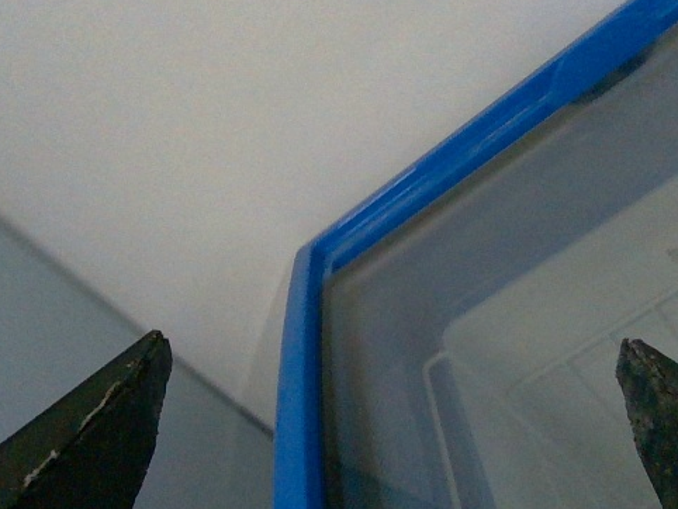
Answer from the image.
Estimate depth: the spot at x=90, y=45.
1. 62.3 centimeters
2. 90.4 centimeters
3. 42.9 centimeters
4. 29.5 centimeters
3
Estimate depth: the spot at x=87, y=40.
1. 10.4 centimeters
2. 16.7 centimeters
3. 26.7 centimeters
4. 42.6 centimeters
4
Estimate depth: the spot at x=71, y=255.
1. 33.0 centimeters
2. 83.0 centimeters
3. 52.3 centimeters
3
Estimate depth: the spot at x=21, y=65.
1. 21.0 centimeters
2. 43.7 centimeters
2
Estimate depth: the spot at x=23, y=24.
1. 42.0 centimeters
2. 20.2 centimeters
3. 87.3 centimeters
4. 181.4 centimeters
1
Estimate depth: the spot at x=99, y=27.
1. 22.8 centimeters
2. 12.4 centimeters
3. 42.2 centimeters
3
